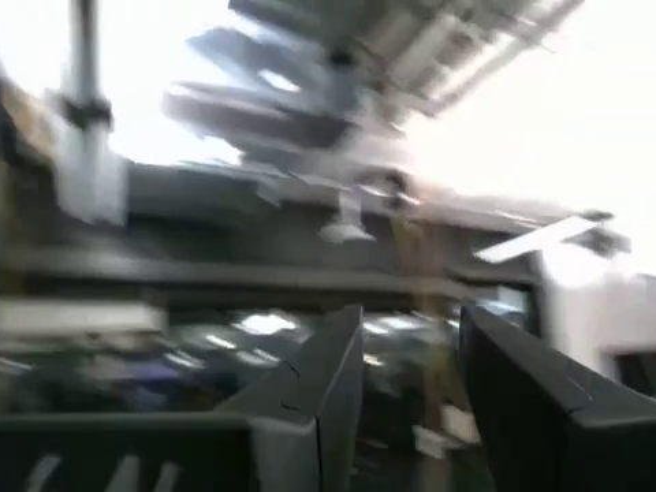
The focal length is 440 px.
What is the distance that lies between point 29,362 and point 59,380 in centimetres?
24.3

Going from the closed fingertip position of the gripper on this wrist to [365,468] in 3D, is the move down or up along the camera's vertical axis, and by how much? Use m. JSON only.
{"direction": "down", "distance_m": 1.290}

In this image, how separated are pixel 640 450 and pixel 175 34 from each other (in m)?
2.972

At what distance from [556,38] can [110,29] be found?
264.1 cm

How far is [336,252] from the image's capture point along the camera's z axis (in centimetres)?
451.3

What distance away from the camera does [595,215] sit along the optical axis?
456.5 cm

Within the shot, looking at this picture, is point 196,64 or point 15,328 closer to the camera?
point 196,64

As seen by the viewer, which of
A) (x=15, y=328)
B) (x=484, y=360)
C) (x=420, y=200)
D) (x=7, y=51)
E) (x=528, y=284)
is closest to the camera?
(x=484, y=360)

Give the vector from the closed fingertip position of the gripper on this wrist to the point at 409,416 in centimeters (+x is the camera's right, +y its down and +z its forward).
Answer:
(51.0, 108.4, 272.5)

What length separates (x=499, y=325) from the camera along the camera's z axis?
0.088m

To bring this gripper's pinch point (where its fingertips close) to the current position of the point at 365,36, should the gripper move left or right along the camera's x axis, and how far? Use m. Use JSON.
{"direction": "right", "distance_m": 0.220}

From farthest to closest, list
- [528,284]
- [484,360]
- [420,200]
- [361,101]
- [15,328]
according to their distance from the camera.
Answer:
[528,284], [420,200], [15,328], [361,101], [484,360]

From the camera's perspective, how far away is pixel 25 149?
3.482 metres

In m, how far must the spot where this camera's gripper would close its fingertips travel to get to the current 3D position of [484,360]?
0.024

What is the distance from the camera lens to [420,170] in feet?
13.334

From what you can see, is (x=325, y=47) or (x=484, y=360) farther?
(x=325, y=47)

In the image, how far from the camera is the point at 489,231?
5.200 meters

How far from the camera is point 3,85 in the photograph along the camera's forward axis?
9.586 ft

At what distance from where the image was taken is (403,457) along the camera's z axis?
2.691 metres

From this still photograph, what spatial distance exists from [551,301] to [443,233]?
59.17 inches

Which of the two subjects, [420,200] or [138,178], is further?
[420,200]

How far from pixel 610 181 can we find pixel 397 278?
91.05 inches

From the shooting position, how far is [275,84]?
3025mm

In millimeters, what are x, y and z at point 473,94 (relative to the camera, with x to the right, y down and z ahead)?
(1079, -1116, 3180)

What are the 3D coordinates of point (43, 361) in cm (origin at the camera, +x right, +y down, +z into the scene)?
(-210.8, 86.2, 353.3)

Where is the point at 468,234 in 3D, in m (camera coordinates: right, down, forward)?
(1.666, -0.138, 5.116)

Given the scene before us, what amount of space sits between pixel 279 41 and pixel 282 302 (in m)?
2.321
